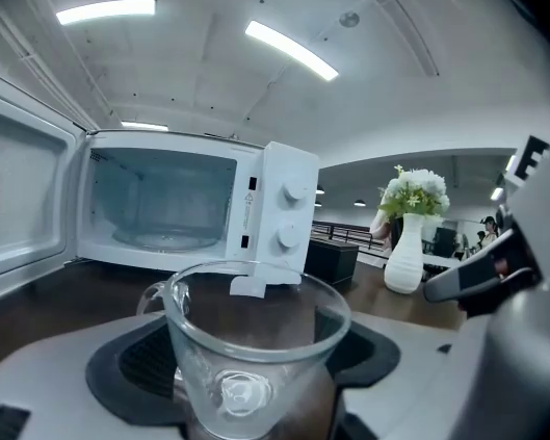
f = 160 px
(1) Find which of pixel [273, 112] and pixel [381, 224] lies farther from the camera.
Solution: pixel [273, 112]
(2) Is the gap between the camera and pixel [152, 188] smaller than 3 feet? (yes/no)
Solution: yes
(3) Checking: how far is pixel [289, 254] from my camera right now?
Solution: 0.9 feet
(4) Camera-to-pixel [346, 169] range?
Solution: 10.8 feet
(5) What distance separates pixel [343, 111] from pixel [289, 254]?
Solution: 12.2 feet
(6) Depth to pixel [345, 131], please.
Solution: 9.5 feet
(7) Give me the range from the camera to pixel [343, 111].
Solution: 9.4 feet
